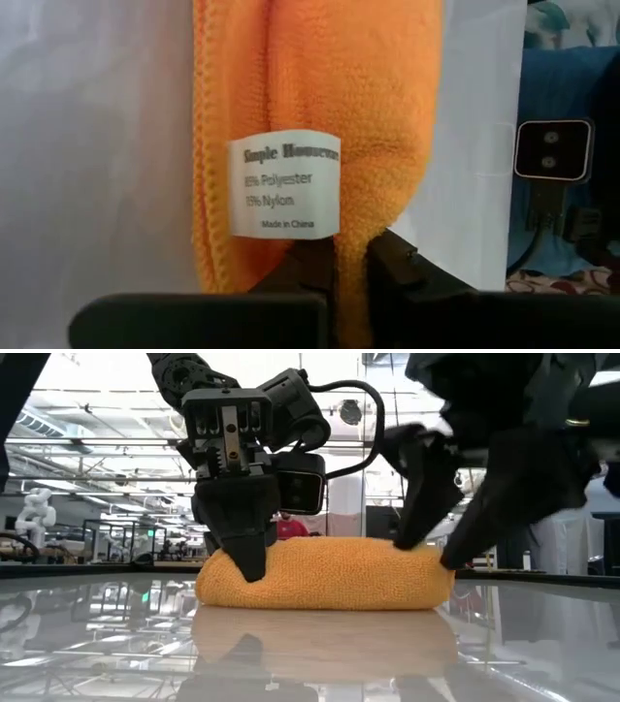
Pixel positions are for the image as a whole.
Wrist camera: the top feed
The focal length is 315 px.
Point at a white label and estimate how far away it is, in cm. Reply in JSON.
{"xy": [286, 184], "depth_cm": 8.0}
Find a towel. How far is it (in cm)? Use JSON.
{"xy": [329, 108], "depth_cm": 8.7}
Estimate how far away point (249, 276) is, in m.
0.090
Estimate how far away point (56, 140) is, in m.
0.066
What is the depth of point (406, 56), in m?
0.086
